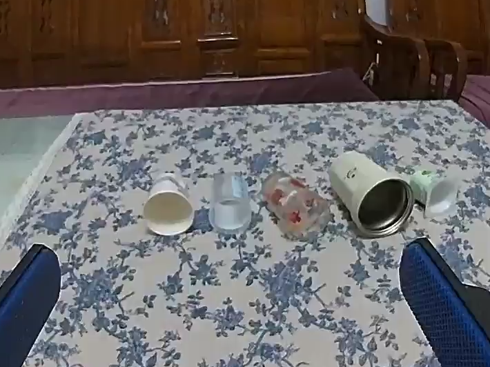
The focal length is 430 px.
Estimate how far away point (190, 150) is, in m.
0.826
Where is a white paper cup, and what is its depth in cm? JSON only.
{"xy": [168, 210], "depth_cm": 57.4}
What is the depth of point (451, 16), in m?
1.606
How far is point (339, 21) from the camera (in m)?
1.619
